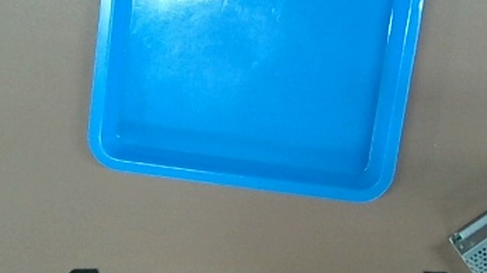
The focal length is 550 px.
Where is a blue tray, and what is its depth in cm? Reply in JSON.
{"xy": [254, 62], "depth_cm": 60.2}
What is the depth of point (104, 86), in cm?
57.2
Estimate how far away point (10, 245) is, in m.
0.619
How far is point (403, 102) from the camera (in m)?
0.585
